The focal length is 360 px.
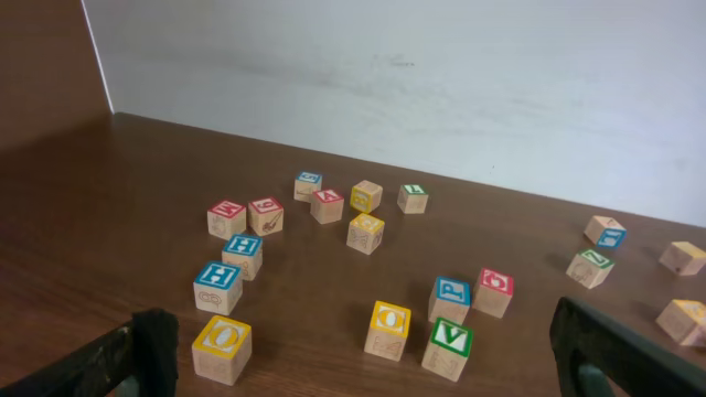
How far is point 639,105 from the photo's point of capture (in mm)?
519

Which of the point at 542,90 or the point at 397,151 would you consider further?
the point at 397,151

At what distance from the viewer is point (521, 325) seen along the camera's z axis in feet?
1.127

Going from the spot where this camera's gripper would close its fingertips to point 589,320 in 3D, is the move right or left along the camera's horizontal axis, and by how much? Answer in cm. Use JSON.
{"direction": "right", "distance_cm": 5.4}

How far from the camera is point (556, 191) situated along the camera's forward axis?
60.2 cm

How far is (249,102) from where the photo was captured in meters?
0.623

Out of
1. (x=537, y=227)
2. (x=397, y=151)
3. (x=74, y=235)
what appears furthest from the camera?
(x=397, y=151)

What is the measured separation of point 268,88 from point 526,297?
494 millimetres

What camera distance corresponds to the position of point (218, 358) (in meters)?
0.239

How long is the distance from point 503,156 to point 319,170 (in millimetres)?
304

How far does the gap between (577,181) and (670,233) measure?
0.153 meters

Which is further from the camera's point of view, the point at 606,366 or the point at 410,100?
the point at 410,100

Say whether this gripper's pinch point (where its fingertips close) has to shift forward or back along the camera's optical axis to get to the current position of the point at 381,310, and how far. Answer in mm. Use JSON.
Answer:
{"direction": "forward", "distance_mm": 199}

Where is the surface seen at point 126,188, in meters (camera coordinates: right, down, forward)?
(-0.292, -0.014, 0.457)

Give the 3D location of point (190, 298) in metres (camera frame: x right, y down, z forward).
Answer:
(-0.144, 0.088, 0.315)

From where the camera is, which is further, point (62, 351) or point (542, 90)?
point (542, 90)

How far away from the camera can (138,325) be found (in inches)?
3.21

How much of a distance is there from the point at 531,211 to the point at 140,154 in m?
0.606

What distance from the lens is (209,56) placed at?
0.599 meters

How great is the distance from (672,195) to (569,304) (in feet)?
2.205

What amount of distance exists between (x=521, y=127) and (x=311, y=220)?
14.34 inches

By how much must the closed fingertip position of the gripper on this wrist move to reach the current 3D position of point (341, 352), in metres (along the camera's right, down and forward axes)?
(-0.009, 0.090, 0.194)

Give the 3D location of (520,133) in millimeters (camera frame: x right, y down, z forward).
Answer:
(265, -104, 568)

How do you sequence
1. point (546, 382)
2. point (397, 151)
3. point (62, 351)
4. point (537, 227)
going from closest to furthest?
point (62, 351), point (546, 382), point (537, 227), point (397, 151)

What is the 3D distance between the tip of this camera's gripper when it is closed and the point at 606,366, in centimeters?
5.7

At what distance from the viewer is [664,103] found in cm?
51.3

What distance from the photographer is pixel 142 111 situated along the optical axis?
0.670m
